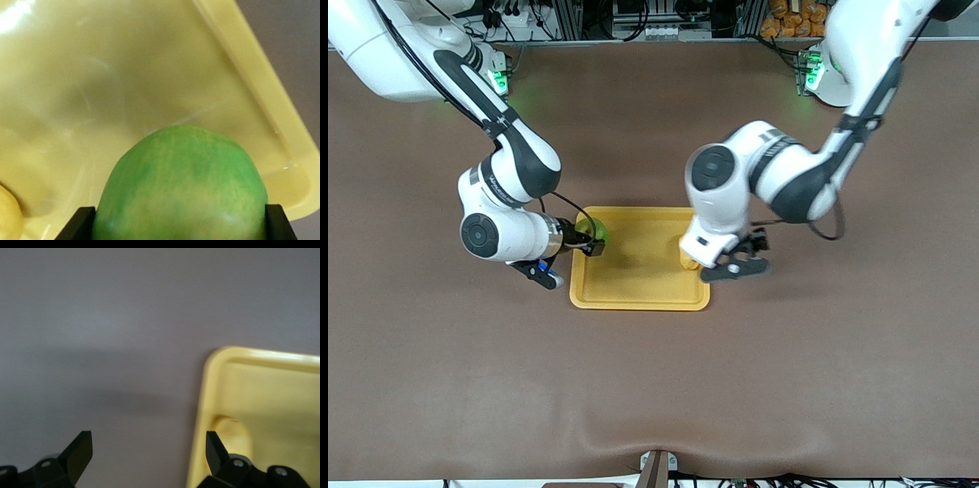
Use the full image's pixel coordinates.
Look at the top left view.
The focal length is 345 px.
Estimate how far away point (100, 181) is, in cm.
29.2
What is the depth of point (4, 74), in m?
0.239
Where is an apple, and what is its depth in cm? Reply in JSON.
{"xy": [180, 218], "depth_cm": 11.9}
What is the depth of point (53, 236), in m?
0.346
